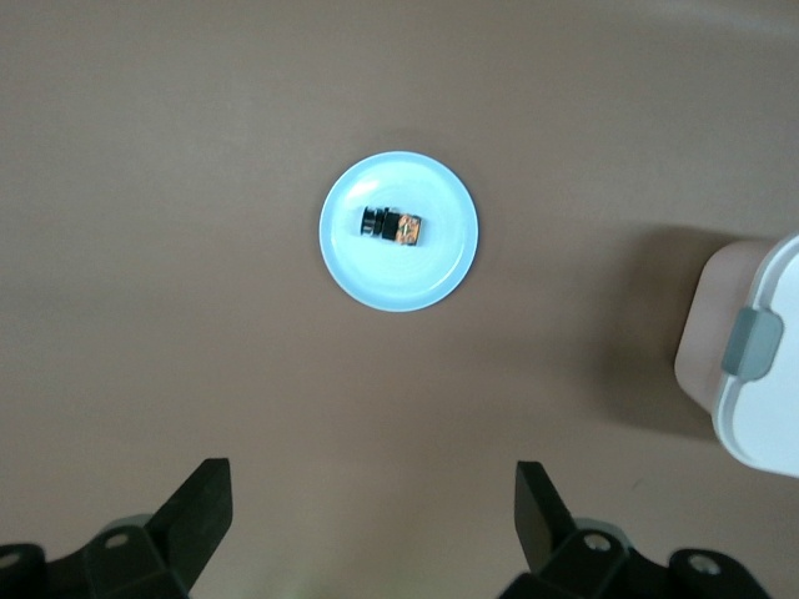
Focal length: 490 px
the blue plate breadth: 19 cm
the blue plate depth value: 59 cm
